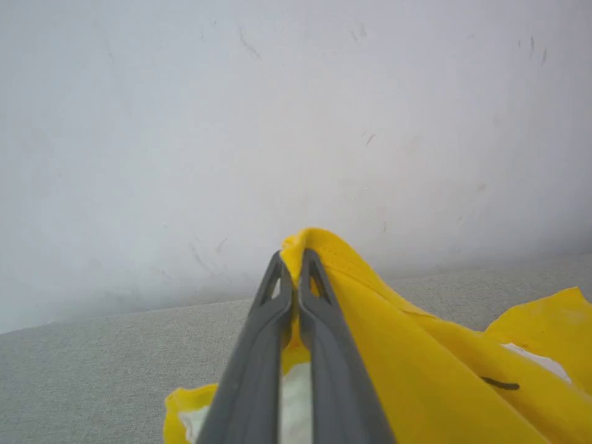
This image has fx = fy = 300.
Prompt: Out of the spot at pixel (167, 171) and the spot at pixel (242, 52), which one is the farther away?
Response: The spot at pixel (167, 171)

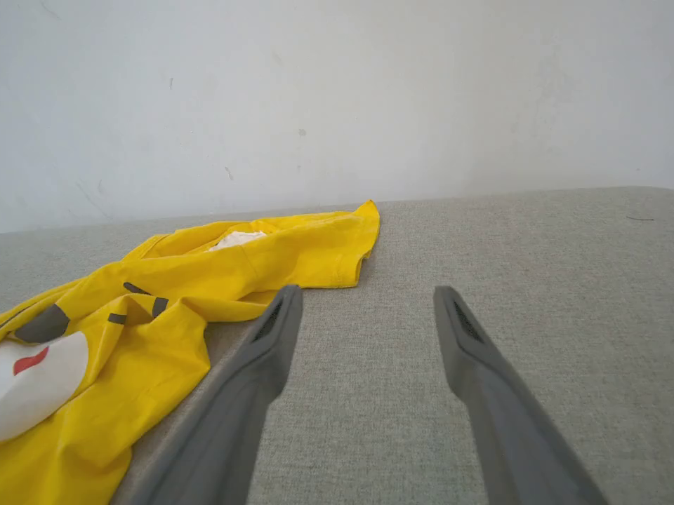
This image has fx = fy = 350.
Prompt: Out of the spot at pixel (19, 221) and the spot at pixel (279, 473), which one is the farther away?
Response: The spot at pixel (19, 221)

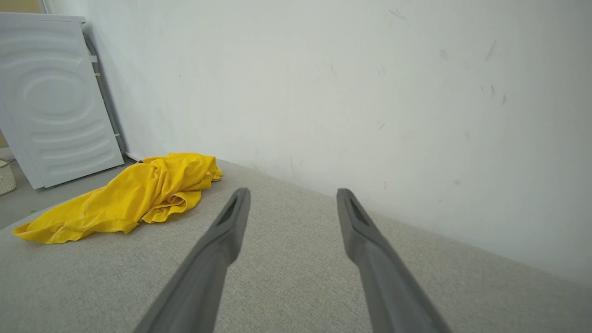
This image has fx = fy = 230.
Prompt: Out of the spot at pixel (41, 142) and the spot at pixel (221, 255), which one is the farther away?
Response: The spot at pixel (41, 142)

